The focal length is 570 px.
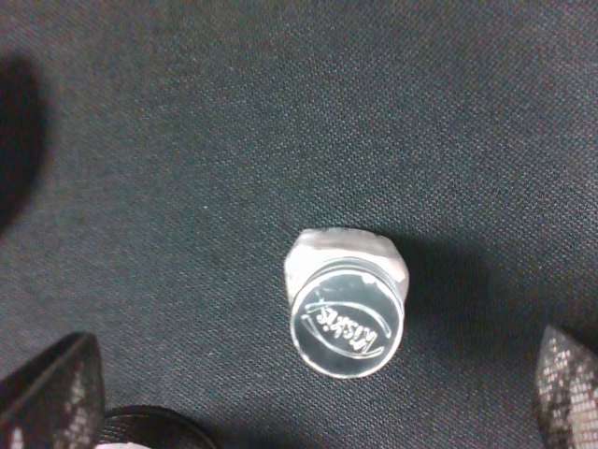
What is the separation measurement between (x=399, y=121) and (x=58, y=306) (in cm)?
17.0

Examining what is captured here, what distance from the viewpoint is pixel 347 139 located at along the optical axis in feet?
0.79

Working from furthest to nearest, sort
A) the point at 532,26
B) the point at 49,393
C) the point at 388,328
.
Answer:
the point at 532,26 → the point at 388,328 → the point at 49,393

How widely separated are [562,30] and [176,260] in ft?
0.61

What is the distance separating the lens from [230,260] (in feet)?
0.82

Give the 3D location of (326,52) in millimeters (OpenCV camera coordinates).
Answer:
(11, -72, 238)

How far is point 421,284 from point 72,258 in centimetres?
15.3

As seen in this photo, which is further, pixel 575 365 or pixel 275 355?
pixel 275 355

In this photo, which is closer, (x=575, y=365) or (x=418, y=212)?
(x=575, y=365)

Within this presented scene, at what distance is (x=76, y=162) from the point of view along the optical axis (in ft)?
0.81

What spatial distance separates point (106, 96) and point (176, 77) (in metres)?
0.03

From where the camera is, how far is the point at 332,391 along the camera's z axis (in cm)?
25.3

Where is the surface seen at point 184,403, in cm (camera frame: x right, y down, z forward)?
(-5.2, 8.0, 25.8)

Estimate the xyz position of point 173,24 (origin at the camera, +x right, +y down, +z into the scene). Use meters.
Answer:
(-0.053, -0.084, 0.240)

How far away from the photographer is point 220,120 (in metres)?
0.24

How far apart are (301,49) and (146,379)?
16.0 cm

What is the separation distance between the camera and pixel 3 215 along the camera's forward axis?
252 mm

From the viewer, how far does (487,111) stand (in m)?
0.24

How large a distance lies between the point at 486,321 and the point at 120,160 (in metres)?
0.17

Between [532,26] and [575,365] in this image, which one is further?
[532,26]

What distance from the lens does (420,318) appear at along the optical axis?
0.812 ft

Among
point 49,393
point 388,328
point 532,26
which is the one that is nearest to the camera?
point 49,393

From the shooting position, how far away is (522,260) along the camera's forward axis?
0.24 metres
